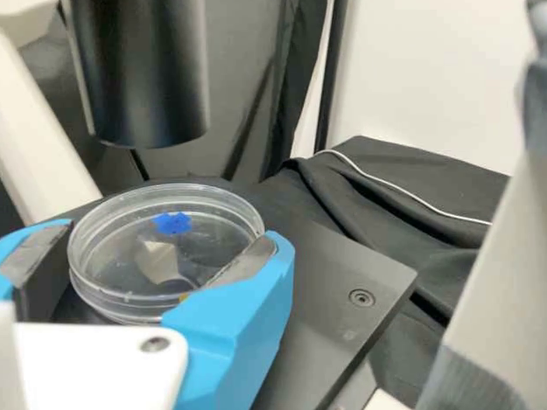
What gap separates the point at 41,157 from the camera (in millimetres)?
255

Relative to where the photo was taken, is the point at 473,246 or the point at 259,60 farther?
the point at 259,60

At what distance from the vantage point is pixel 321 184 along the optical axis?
65.7cm

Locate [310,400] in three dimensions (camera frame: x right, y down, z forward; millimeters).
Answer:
(14, 77, 150)

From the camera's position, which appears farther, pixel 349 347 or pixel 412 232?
pixel 412 232

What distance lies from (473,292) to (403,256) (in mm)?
455

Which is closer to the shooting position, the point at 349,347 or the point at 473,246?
the point at 349,347

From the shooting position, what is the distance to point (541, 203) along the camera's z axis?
0.211 feet

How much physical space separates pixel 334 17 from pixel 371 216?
52.7cm

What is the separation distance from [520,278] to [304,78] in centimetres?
96.8

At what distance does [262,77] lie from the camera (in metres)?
0.935

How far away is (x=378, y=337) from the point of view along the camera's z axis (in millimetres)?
184

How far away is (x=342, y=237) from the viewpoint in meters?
0.238

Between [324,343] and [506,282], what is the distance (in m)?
0.111

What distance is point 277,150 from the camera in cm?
111.1

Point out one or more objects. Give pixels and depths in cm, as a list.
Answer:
- black plate [337, 293]: 19.7 cm

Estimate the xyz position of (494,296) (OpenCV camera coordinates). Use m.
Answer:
(0.044, 0.018, 0.076)

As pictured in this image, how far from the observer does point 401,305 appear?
202 millimetres
